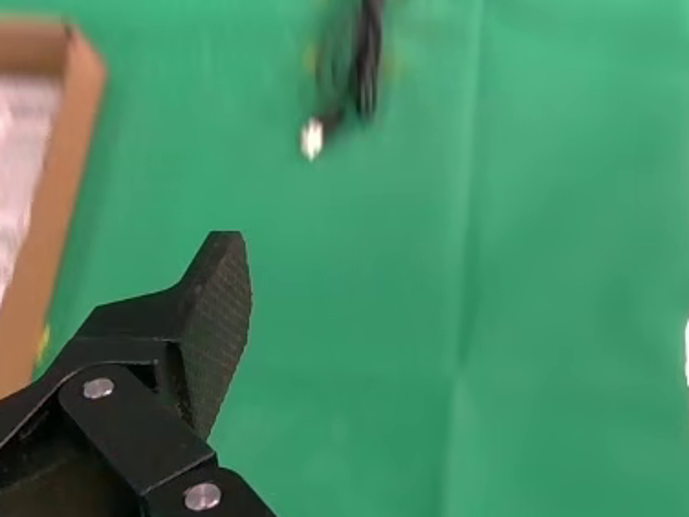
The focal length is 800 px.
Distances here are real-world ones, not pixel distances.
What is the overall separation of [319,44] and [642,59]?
200 millimetres

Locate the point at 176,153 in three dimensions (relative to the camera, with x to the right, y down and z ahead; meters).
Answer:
(-0.098, -0.064, 0.494)

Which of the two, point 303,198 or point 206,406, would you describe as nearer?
point 206,406

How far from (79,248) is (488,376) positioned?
246 mm

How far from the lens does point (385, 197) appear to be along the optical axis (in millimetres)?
465

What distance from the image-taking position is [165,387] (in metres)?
0.12

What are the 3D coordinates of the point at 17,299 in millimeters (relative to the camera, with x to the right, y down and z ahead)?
(-173, 21, 458)

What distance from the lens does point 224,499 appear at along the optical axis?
0.09 metres

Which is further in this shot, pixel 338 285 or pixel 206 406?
pixel 338 285

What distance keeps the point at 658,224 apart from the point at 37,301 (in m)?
0.35

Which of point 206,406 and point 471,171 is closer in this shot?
point 206,406

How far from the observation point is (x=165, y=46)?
1.692 ft

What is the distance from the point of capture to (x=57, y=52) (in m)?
0.50

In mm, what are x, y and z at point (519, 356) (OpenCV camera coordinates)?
(95, 53, 427)

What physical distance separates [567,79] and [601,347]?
0.16 m

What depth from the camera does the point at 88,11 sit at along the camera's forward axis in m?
0.53

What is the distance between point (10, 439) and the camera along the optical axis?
0.351 feet

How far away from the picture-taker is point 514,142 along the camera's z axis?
46.2cm

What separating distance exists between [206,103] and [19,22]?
0.12m

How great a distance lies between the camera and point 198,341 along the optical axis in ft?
0.44

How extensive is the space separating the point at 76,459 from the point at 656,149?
1.349ft
